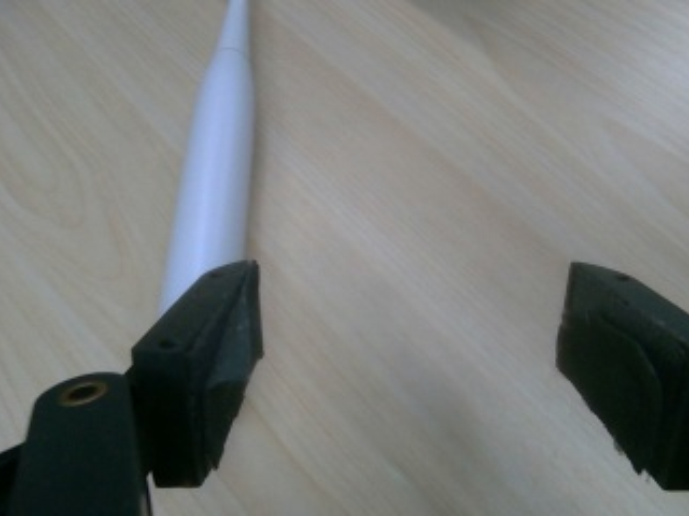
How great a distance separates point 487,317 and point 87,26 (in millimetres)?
235

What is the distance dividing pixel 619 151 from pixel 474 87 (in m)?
0.068

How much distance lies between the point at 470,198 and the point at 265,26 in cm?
13.4

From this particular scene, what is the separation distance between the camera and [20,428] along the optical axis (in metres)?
0.158

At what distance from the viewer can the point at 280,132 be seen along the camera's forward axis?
0.203 m

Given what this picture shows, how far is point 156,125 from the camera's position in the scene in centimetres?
20.8

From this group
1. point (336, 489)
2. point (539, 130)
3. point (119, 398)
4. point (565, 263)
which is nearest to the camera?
point (119, 398)

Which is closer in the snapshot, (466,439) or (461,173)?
(466,439)

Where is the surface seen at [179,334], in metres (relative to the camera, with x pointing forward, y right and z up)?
(0.070, -0.024, -0.011)

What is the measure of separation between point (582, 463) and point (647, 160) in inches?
4.94

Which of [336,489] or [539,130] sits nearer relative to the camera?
[336,489]

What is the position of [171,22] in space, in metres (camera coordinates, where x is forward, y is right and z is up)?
(0.234, -0.085, 0.117)

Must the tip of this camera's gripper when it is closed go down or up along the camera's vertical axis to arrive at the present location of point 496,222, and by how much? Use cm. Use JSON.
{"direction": "up", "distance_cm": 2.0}

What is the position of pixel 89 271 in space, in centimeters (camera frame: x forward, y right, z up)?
(18.1, -9.6, -0.5)

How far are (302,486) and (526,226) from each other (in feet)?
0.401

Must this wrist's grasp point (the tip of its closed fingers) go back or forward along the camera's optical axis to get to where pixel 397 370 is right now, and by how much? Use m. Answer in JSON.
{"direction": "forward", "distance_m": 0.047}

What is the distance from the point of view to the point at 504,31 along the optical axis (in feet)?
0.728

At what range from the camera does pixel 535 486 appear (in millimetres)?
141

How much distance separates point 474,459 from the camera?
0.478ft

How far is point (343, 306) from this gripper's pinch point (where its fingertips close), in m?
0.060

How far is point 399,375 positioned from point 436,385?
0.013m

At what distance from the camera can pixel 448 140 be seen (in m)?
0.197

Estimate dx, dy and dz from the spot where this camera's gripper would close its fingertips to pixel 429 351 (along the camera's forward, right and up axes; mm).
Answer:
(49, 15, -26)

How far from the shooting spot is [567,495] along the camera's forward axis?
0.140 metres

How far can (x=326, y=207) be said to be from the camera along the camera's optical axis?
0.186m

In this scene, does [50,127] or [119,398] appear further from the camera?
[50,127]

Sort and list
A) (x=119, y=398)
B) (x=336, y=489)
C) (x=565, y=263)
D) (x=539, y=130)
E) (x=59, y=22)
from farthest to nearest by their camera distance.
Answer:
(x=59, y=22) > (x=539, y=130) > (x=565, y=263) > (x=336, y=489) > (x=119, y=398)
